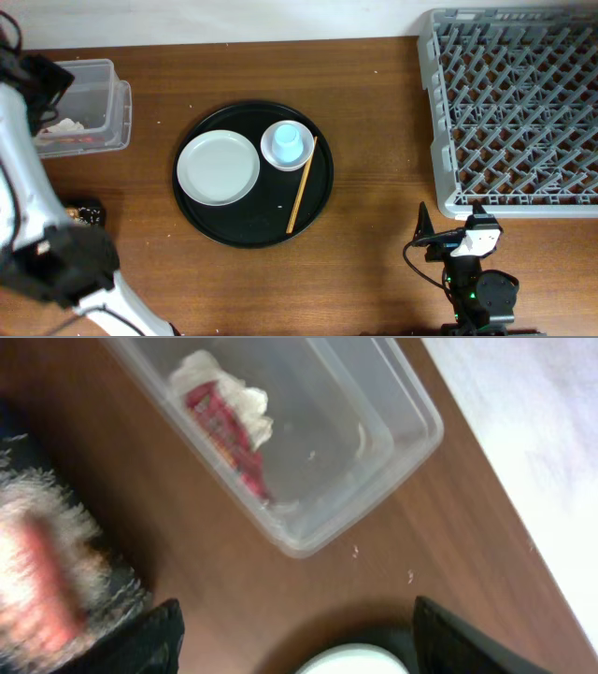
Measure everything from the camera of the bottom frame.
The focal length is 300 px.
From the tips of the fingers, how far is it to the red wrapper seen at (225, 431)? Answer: 10.8 in
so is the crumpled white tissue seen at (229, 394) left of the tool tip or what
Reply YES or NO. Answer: YES
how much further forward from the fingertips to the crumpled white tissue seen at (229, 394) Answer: 10.8 in
